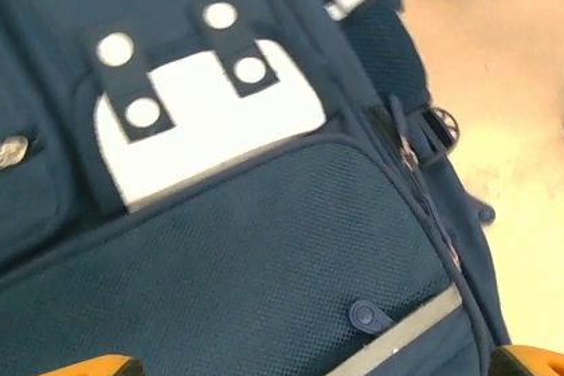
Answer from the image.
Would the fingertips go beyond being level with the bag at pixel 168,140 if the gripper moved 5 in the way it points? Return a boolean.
False
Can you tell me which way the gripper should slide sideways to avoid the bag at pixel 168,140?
Right.
